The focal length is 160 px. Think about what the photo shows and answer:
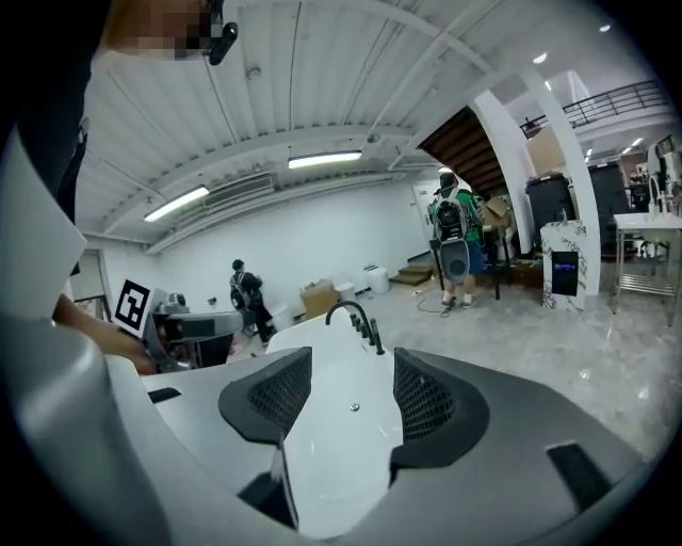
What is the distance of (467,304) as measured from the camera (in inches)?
67.21

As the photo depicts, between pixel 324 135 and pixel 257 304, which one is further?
pixel 257 304

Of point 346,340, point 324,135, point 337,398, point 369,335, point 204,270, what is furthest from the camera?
point 204,270

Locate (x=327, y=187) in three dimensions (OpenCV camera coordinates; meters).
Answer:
(-0.487, -1.822, 3.107)

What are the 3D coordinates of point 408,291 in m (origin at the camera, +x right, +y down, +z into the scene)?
(1.089, 0.329, 2.938)

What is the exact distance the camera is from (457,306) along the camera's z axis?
72.50 inches

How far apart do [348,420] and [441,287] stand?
232.8cm

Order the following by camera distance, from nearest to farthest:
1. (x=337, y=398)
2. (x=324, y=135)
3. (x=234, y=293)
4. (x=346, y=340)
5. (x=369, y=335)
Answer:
(x=369, y=335)
(x=337, y=398)
(x=346, y=340)
(x=324, y=135)
(x=234, y=293)

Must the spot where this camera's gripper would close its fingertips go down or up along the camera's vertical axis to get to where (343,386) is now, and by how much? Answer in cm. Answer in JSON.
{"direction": "down", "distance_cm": 80.2}

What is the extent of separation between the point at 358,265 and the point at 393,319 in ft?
5.99

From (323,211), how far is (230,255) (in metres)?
2.19

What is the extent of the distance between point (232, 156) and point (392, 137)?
2390 mm

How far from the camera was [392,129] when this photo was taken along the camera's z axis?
6.808 ft

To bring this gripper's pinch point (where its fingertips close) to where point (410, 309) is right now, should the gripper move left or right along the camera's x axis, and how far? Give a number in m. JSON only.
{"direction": "right", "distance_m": 0.881}

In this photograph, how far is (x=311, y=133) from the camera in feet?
5.65

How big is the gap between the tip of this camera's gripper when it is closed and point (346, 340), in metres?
1.45

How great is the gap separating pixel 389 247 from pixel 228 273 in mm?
3723

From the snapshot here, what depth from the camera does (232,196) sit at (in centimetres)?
223.1

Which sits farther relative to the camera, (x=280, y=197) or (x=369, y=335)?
(x=280, y=197)

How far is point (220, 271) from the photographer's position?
2801 mm

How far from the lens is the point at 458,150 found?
233.8cm

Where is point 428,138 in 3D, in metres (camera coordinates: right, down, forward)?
(1.463, -2.563, 2.315)

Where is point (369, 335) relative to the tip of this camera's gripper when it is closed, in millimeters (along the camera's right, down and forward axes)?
(105, 275, 725)

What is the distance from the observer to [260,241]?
303.7cm

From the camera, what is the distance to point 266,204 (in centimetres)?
279.8

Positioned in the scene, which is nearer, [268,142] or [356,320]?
[356,320]

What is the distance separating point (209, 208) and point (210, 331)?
338.5 cm
